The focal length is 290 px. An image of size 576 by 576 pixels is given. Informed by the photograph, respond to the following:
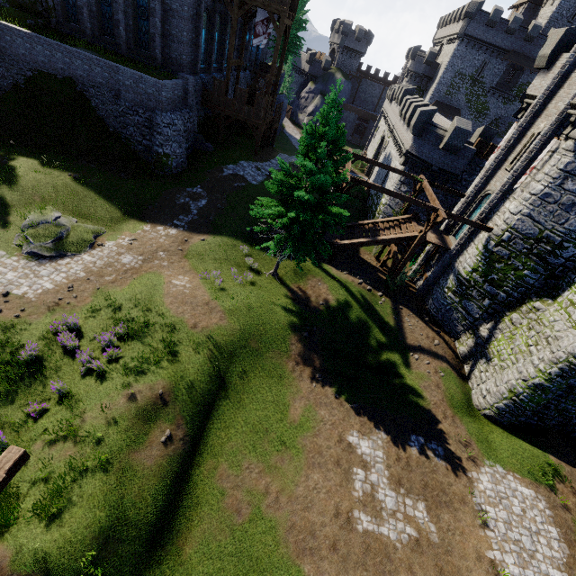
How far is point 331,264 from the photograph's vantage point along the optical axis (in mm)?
22688

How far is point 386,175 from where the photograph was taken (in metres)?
31.8

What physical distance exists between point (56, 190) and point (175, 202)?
7.82 m

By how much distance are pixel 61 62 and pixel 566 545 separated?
40.6m

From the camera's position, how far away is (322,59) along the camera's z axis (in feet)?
185

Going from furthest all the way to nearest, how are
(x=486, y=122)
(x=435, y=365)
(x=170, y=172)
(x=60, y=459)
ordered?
(x=486, y=122) > (x=170, y=172) > (x=435, y=365) > (x=60, y=459)

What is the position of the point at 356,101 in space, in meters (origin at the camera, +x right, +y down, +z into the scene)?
(15.14, -41.07, 63.34)

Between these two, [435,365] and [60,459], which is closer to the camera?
[60,459]

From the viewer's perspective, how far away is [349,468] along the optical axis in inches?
484

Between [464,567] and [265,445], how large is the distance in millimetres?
8474

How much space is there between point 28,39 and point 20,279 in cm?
1937

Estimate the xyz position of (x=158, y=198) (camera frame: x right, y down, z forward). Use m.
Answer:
(-9.93, -6.88, 22.14)

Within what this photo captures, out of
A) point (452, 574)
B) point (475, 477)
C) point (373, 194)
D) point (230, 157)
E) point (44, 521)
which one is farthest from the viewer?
point (373, 194)

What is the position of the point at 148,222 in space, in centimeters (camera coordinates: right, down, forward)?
(-1001, -470, 2073)

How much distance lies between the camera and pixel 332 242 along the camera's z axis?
72.0ft

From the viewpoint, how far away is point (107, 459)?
941cm

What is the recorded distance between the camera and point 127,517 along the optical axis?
868 cm

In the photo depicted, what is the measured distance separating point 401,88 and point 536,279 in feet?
104

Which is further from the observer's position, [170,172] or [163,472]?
[170,172]

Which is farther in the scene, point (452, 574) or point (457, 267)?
point (457, 267)

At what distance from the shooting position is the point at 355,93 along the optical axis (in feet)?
196

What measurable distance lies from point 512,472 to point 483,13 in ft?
192

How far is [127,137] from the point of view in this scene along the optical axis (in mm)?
23406
